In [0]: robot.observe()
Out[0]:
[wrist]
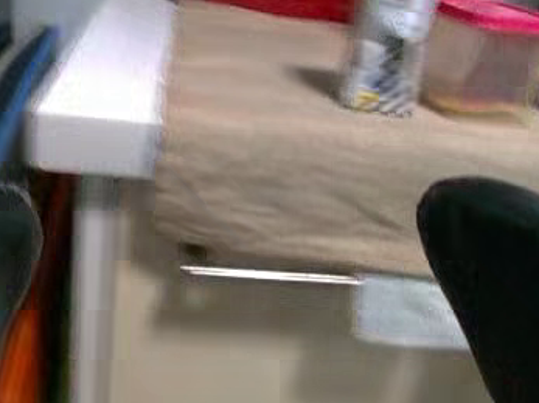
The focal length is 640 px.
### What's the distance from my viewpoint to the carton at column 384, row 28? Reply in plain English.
Approximately 354 millimeters.

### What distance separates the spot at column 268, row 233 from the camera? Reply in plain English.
About 354 millimeters from the camera.

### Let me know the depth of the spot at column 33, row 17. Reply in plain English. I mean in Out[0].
Around 764 millimeters.

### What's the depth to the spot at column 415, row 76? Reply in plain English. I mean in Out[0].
Approximately 371 millimeters.

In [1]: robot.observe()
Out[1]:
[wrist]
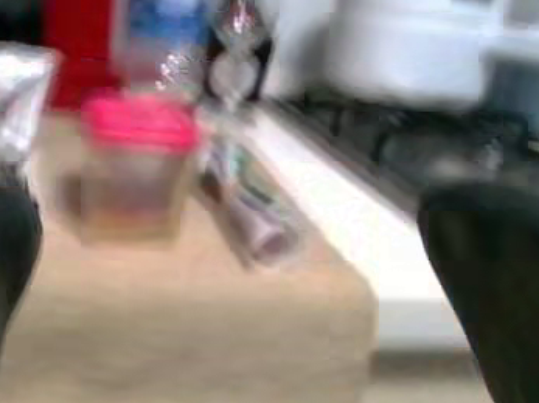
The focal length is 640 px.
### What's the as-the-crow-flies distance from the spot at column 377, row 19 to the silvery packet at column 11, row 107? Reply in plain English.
My estimate is 447 millimeters.

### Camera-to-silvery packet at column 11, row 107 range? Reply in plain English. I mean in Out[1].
The depth is 282 millimeters.

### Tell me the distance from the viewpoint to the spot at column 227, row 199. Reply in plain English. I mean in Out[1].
378 millimeters from the camera.

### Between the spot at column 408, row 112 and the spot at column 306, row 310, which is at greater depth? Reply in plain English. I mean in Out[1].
The more distant is the spot at column 408, row 112.

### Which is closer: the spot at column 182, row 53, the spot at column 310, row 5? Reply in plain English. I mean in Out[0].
The spot at column 182, row 53 sits closer.

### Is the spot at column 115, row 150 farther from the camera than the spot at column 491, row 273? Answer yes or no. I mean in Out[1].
Yes.

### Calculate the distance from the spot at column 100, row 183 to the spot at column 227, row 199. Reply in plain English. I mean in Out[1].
86 millimeters or so.

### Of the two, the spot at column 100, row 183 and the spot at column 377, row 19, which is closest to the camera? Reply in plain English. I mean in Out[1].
The spot at column 100, row 183 is in front.

